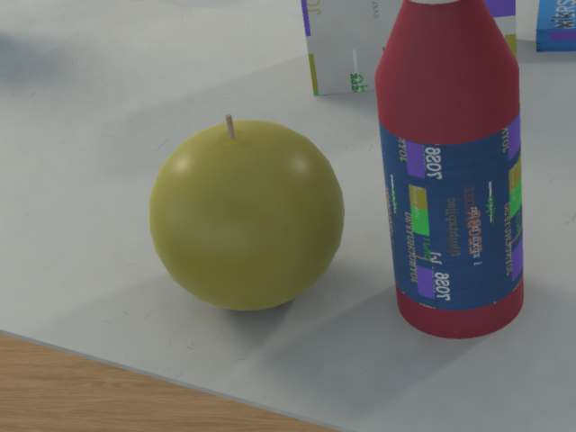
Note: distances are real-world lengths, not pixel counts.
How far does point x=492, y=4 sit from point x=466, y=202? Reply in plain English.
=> It comes to 22.0 centimetres.
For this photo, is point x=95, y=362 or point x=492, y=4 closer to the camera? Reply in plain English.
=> It looks like point x=492, y=4 is nearer.
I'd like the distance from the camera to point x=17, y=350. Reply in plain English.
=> About 185.8 centimetres.
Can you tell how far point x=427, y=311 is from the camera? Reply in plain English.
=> Close to 45.1 centimetres.
